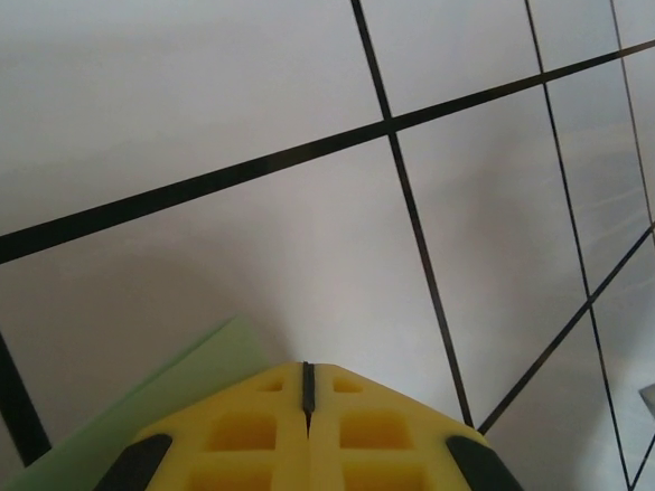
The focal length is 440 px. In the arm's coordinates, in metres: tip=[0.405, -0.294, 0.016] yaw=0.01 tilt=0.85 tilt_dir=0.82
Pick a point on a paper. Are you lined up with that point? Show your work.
Paper: at (228, 356)
Going straight down, the gripper lands at: (294, 381)
Error right in the picture ≈ -0.016 m
Error up in the picture ≈ 0.007 m
Picture right, in the arm's axes = (cos(yaw), sin(yaw)) = (cos(0.01), sin(0.01)) = (1.000, 0.010)
Picture up, in the arm's axes = (-sin(yaw), cos(yaw)) = (-0.010, 1.000)
Move = error right * picture right + error up * picture up = -0.016 * (1.000, 0.010) + 0.007 * (-0.010, 1.000) = (-0.016, 0.007) m
Goal = tip + move = (0.405, -0.294) + (-0.016, 0.007) = (0.389, -0.287) m
Length of the move = sqrt((-0.016)^2 + 0.007^2) = 0.017 m
Lined up (within 0.02 m)? 0.017 < 0.02, so yes
